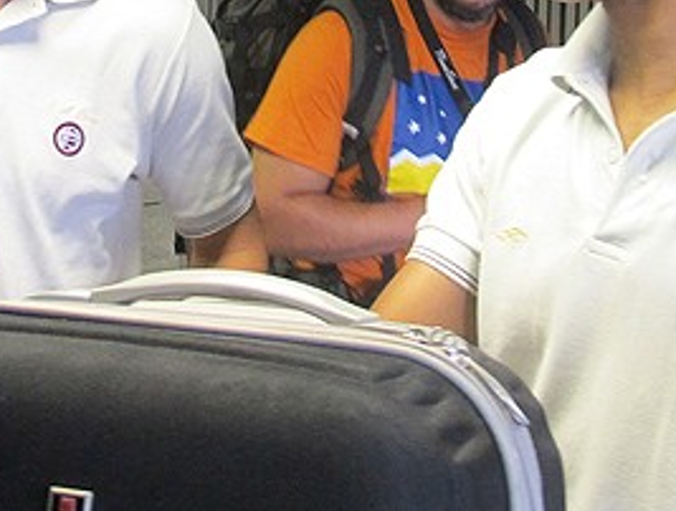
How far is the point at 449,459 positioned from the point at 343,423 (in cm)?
7

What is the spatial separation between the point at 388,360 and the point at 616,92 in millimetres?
617

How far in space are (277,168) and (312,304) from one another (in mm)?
2223

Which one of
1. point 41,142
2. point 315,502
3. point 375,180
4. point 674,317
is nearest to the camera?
point 315,502

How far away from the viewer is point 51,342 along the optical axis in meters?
1.51

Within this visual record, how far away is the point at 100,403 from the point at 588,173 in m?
0.64

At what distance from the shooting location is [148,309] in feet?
5.11

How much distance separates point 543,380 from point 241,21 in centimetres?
244

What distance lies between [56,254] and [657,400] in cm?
93

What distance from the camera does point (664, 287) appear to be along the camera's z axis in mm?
1805

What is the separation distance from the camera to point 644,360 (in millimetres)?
1822

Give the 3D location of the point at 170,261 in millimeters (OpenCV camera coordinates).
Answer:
(-708, 27, 8925)

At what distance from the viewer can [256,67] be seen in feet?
13.8

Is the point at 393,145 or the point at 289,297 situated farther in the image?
the point at 393,145

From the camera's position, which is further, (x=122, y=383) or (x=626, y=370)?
(x=626, y=370)

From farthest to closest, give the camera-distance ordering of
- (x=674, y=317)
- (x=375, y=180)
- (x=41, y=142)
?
(x=375, y=180), (x=41, y=142), (x=674, y=317)

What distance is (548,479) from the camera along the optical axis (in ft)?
4.80

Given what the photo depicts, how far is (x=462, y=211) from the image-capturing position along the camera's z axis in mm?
2046

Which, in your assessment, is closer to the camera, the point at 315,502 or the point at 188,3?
the point at 315,502

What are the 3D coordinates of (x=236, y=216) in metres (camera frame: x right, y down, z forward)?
(-0.13, -0.05, 2.73)

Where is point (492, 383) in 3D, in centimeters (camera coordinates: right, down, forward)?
(11, 9, 146)

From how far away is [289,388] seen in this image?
1.40 meters

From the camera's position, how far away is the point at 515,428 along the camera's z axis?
56.6 inches
